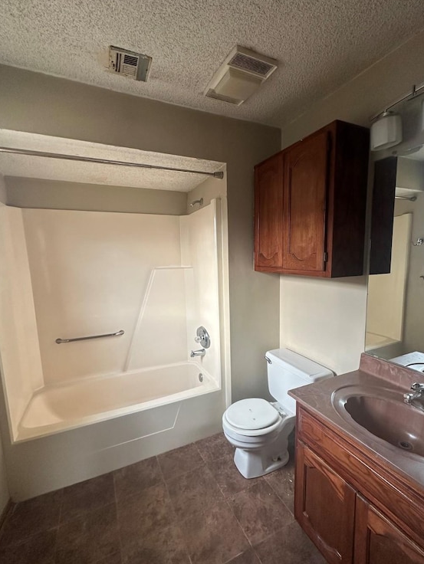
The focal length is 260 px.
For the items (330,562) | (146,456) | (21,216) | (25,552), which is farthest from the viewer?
(21,216)

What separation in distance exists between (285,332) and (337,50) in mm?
1805

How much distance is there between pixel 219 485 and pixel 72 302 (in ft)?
6.52

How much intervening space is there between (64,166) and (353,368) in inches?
96.2

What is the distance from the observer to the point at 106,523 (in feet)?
4.79

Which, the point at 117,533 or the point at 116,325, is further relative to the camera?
the point at 116,325

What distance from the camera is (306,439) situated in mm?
1201

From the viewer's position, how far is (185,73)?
1.44m

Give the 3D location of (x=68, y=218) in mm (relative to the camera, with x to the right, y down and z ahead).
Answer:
(-1296, -575, 2423)

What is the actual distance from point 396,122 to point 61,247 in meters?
2.60

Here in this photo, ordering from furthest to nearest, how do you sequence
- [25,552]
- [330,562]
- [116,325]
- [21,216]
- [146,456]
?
[116,325] → [21,216] → [146,456] → [25,552] → [330,562]

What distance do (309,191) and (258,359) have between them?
1.37 m

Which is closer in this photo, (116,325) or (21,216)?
(21,216)

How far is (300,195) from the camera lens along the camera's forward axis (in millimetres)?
1539

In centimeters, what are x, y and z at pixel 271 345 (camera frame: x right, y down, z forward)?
(52, 55, 218)

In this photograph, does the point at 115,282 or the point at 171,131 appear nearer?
the point at 171,131

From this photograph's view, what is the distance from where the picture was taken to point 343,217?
1.36 m

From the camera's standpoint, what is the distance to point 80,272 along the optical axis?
2.51m

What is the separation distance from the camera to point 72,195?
2.44m

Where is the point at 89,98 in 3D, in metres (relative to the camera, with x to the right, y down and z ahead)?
(-0.70, -1.05, 1.55)

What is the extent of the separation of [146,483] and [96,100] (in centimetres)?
243

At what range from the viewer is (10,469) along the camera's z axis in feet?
5.25

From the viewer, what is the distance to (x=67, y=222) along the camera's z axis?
2426 mm
